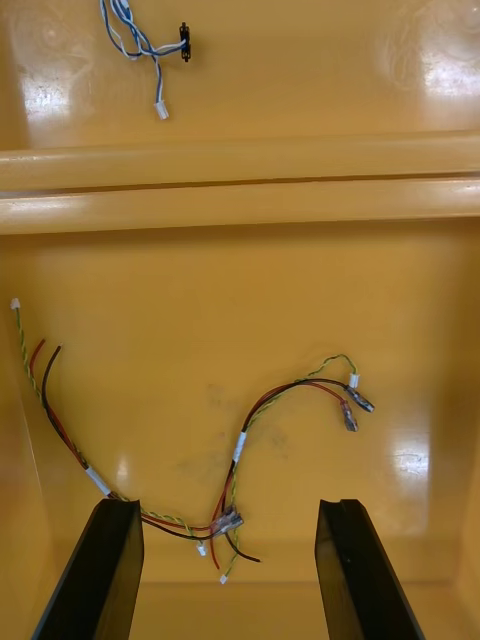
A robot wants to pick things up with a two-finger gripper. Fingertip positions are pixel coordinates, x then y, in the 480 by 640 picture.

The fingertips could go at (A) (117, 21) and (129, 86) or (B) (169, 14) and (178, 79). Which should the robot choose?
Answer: B

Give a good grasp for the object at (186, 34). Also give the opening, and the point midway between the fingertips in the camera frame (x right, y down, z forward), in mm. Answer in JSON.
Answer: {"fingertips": [[147, 85], [153, 20]], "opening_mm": 28, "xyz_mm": [-40, -131, 192]}

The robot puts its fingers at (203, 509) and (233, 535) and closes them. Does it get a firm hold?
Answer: Yes

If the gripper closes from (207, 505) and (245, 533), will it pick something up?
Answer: Yes

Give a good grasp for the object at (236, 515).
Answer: [[197, 511], [243, 537]]

